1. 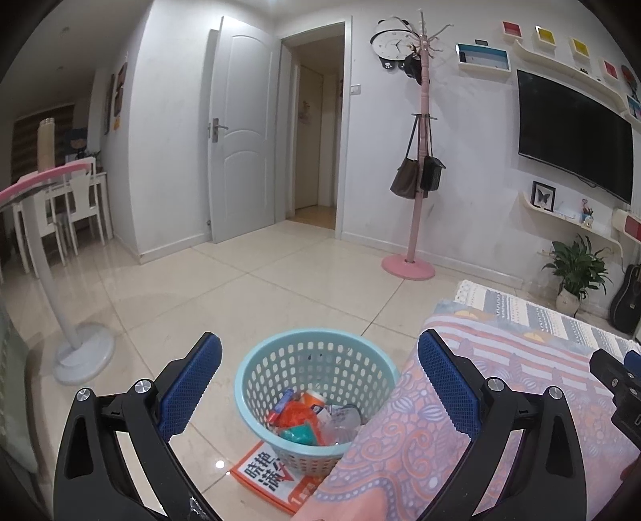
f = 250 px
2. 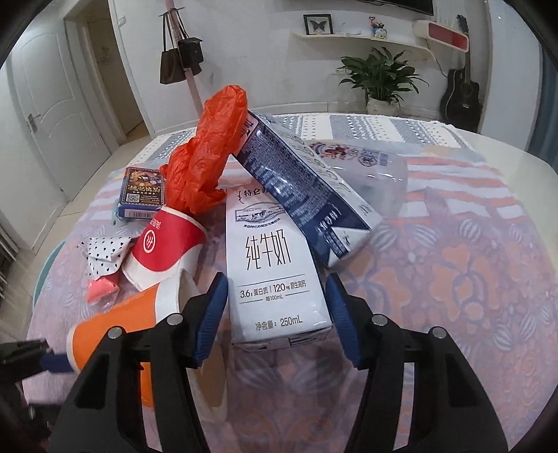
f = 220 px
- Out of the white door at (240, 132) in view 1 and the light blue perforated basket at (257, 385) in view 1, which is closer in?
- Going with the light blue perforated basket.
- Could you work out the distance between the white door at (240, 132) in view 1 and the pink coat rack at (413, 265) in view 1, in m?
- Just about 1.73 metres.
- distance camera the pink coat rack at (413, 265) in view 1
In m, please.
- Depth: 1.58 metres.
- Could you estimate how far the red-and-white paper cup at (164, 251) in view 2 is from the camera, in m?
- Around 0.15 metres.
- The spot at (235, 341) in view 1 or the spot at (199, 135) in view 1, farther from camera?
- My answer is the spot at (199, 135) in view 1.
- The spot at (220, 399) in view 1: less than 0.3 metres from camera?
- no
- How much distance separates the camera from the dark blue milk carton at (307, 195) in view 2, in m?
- Roughly 0.13 metres.
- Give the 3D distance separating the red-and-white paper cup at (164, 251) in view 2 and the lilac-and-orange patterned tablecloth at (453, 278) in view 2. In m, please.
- About 0.24 metres.
